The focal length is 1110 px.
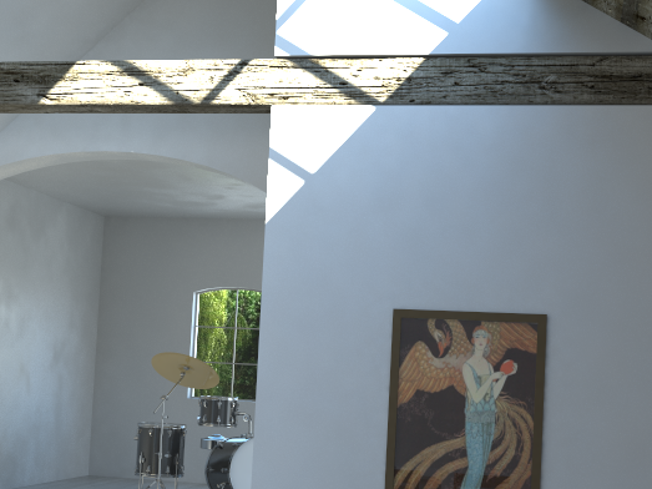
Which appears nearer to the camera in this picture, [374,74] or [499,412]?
[499,412]

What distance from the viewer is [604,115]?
526 cm

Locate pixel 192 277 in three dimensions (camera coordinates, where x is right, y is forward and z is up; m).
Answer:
(-1.49, 12.41, -0.37)

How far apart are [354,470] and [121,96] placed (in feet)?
7.48

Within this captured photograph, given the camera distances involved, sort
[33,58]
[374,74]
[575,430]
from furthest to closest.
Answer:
[33,58]
[374,74]
[575,430]

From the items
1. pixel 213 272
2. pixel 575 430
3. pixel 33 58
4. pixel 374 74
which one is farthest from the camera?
pixel 213 272

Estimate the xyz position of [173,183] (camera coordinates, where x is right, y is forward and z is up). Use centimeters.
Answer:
(-140, 1027, 55)

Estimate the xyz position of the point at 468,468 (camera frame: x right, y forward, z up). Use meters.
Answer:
(0.68, 5.18, -1.06)

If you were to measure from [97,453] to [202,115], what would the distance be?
644 cm

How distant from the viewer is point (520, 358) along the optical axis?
520 cm

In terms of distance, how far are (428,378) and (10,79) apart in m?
2.74

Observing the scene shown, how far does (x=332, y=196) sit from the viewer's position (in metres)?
5.50

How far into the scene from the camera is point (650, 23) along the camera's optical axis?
5071 mm

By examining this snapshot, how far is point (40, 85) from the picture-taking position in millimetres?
5943

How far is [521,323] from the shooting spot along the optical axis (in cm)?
522

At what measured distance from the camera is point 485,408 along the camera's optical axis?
17.1 ft

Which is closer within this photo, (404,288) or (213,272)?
(404,288)

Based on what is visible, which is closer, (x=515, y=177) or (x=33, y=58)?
(x=515, y=177)

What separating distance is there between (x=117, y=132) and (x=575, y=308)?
337cm

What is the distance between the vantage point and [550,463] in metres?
5.11

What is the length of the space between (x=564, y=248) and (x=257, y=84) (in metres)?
1.75

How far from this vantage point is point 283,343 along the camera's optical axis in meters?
5.46

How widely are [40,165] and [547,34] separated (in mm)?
3692
